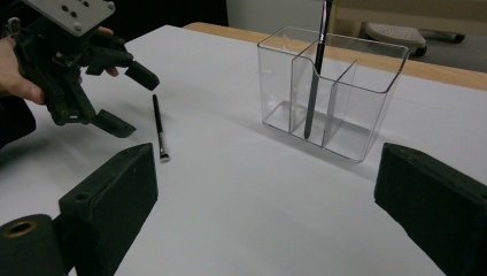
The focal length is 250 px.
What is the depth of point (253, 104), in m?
0.351
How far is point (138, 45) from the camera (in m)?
0.562
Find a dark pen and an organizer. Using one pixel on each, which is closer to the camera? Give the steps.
Dark pen: pixel (164, 158), depth ≈ 28.4 cm
Organizer: pixel (362, 62), depth ≈ 24.9 cm
Comparison: 24.9 < 28.4
Answer: organizer
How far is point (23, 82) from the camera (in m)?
0.234
